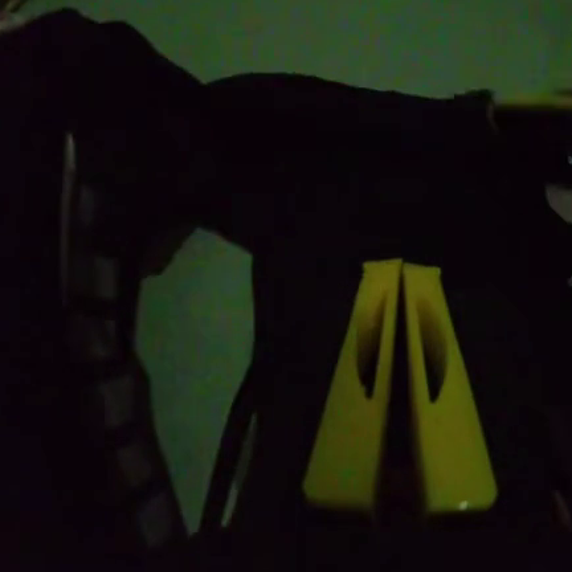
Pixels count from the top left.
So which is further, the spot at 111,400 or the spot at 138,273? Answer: spot at 138,273
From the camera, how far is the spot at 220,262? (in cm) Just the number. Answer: 31.3
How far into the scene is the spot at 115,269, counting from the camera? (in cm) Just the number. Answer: 26.3
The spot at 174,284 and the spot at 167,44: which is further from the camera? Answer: spot at 167,44
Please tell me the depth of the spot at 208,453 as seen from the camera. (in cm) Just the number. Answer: 27.1
